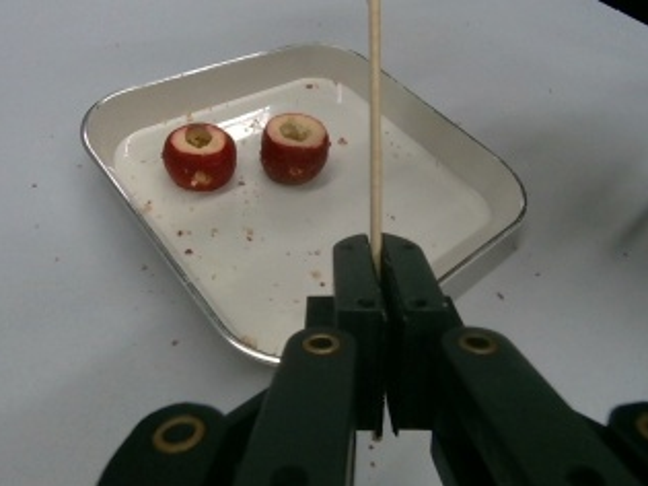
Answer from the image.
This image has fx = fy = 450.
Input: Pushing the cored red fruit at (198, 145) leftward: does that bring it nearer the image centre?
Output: no
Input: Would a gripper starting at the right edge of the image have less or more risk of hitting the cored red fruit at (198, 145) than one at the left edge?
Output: less
